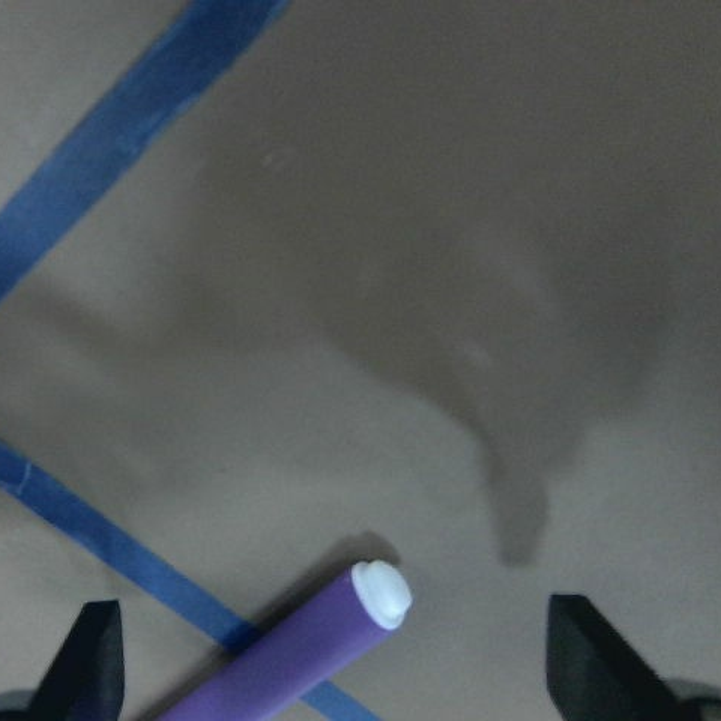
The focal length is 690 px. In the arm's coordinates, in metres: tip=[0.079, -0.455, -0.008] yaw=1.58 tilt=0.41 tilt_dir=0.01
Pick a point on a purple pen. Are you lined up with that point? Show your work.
Purple pen: pixel (295, 649)
Going straight down, the gripper lands at: (329, 612)
Error right in the image ≈ -0.008 m
Error up in the image ≈ -0.002 m
Image right, in the arm's axes = (cos(yaw), sin(yaw)) = (cos(1.58), sin(1.58)) = (-0.009, 1.000)
Image up, in the arm's axes = (-sin(yaw), cos(yaw)) = (-1.000, -0.009)
Move = error right × image right + error up × image up = -0.008 × (-0.009, 1.000) + (-0.002) × (-1.000, -0.009) = (0.002, -0.008) m
New position = tip + move = (0.079, -0.455) + (0.002, -0.008) = (0.081, -0.463) m
Distance to move = √(0.002² + (-0.008)²) = 0.008 m
Lined up (within 0.02 m)? 0.008 < 0.02, so yes
